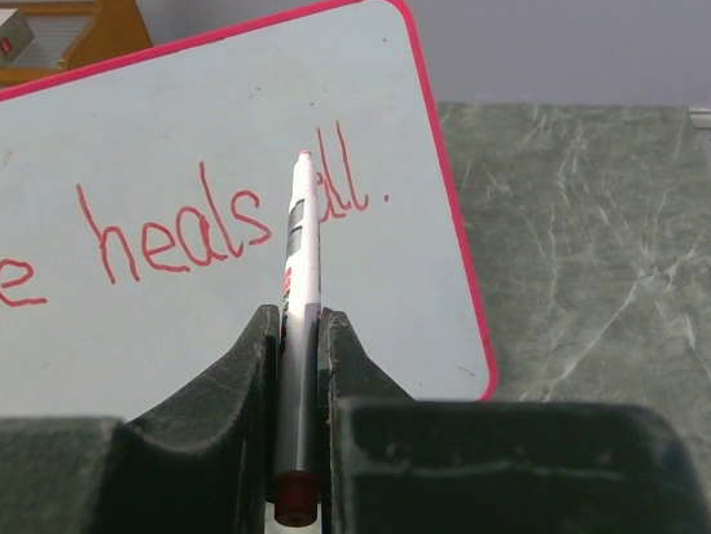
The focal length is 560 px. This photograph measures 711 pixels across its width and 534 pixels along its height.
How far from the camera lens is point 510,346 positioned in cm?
48.0

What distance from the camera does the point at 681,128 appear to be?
0.622 meters

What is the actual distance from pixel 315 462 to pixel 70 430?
0.074m

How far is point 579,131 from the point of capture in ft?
2.076

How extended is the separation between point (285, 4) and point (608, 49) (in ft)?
1.164

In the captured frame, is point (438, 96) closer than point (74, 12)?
No

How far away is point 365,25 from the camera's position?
344 mm

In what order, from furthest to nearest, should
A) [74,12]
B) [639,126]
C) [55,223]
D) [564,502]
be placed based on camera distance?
[639,126] > [74,12] > [55,223] > [564,502]

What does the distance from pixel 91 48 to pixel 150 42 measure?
0.111 metres

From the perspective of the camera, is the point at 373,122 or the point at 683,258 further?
the point at 683,258

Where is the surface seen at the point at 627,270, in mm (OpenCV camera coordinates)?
(244, 3, 517)

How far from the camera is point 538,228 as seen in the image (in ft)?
1.814

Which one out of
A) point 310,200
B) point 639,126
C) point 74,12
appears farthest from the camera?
point 639,126

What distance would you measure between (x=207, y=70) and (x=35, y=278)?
0.536 ft

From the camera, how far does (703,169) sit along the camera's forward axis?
0.583m

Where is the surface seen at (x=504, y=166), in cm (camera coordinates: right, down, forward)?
(15.9, -10.8, 60.8)

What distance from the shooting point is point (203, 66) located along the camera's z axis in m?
0.328

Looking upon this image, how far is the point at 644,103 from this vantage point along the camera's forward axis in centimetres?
65.2

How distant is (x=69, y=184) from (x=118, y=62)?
7.8cm

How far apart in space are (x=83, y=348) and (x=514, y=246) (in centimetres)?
38.3

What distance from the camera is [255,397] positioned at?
0.308ft

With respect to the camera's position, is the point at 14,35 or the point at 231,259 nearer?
the point at 231,259

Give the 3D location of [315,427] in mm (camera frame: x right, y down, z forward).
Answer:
(-8, 31, 109)
